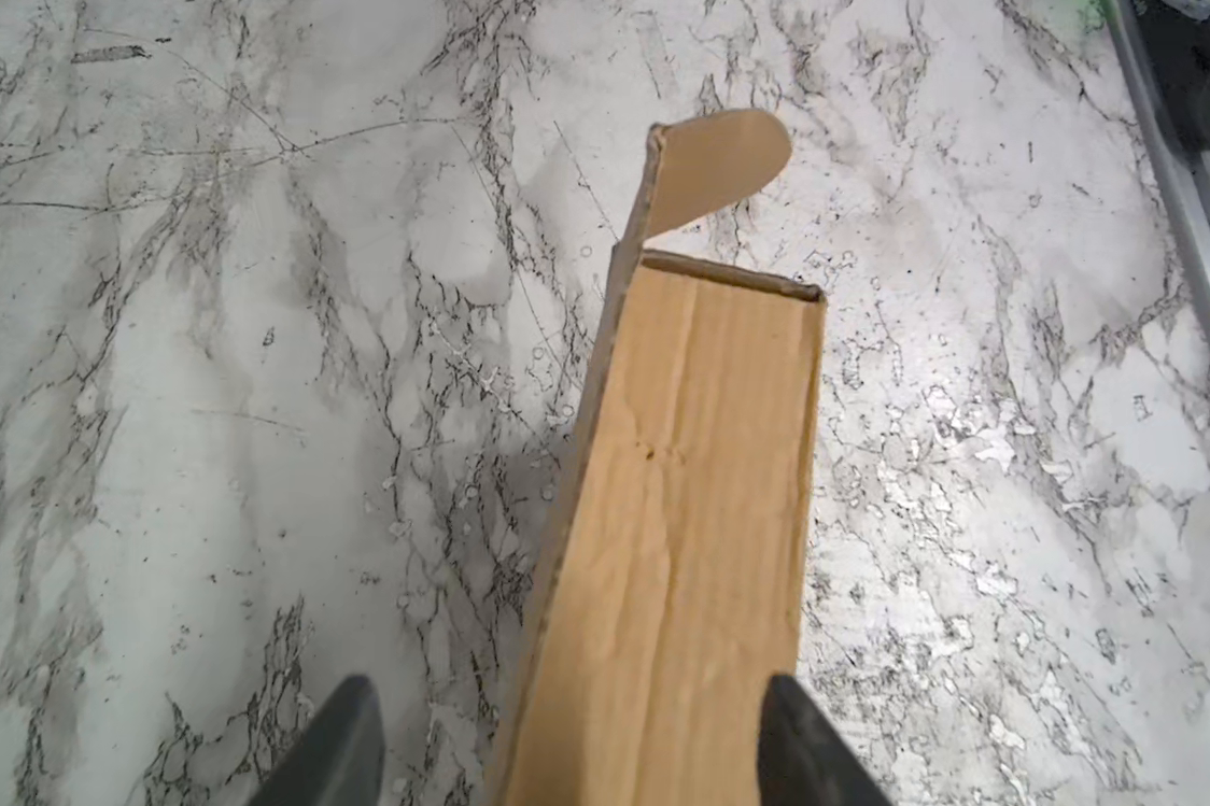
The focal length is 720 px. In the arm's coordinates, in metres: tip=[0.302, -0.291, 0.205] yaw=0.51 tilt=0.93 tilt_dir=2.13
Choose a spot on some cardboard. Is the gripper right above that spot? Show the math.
Cardboard: pixel (619, 796)
Spot straight below the gripper: (565, 704)
Error right in the picture ≈ 0.009 m
Error up in the picture ≈ -0.013 m
Picture right, in the arm's axes = (cos(yaw), sin(yaw)) = (cos(0.51), sin(0.51)) = (0.873, 0.488)
Picture up, in the arm's axes = (-sin(yaw), cos(yaw)) = (-0.488, 0.873)
Move = error right * picture right + error up * picture up = 0.009 * (0.873, 0.488) + (-0.013) * (-0.488, 0.873) = (0.014, -0.007) m
Goal = tip + move = (0.302, -0.291) + (0.014, -0.007) = (0.316, -0.298) m
Length of the move = sqrt(0.014^2 + (-0.007)^2) = 0.016 m
Lined up (within 0.02 m)? 0.016 < 0.02, so yes
